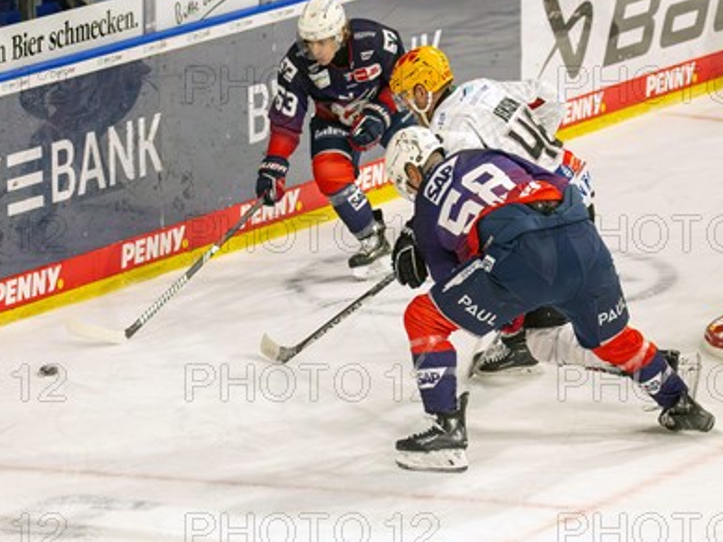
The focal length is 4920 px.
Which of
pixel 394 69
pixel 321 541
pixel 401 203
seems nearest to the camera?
pixel 321 541

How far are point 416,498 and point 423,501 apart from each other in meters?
0.06

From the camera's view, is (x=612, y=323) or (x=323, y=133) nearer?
(x=612, y=323)

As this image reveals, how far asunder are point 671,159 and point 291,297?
336 centimetres

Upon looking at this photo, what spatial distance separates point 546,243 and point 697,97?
28.8 ft

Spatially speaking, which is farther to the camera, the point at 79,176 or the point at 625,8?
the point at 625,8

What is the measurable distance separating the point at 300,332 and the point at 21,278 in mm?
1116

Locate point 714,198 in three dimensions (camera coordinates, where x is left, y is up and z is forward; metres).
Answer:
(-1.49, 0.31, 20.68)

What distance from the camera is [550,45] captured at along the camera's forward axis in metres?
22.2

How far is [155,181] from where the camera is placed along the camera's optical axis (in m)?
19.3

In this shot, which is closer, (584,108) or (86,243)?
(86,243)

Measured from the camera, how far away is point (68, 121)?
18.6 metres

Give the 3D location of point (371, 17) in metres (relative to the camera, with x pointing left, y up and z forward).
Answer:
(-0.04, 1.06, 20.57)

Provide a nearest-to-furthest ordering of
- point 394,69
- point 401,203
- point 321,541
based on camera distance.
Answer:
point 321,541 → point 394,69 → point 401,203

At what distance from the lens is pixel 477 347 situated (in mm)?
17225

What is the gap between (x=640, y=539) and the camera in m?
14.2

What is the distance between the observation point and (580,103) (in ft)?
73.8

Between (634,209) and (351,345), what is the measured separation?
287cm

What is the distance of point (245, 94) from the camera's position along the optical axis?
19781 millimetres

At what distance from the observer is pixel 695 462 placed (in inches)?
604

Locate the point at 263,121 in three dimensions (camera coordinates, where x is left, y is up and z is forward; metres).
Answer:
(0.40, 0.61, 20.02)

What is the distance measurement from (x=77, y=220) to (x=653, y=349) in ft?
12.9

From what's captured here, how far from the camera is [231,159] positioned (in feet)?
65.1
